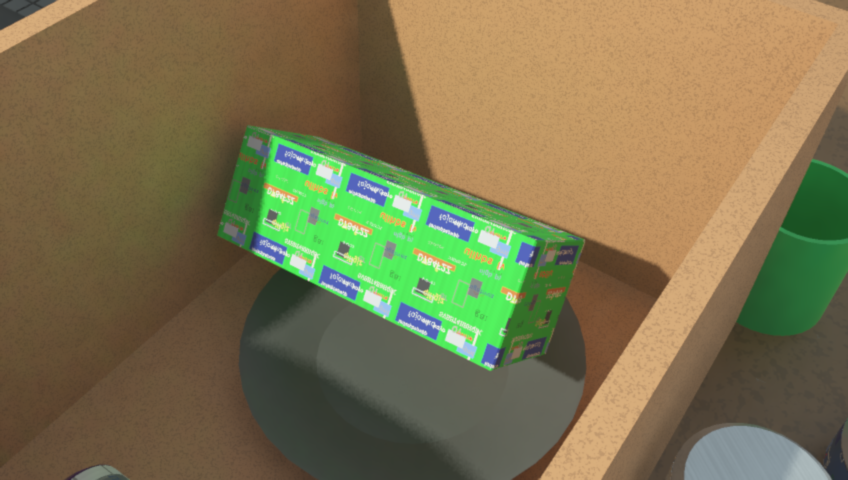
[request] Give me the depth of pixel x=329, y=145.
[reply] Close to 52.2 centimeters.
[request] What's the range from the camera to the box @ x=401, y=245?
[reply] I'd estimate 44.1 centimeters.
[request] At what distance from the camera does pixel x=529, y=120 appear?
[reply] I'd say 52.9 centimeters.
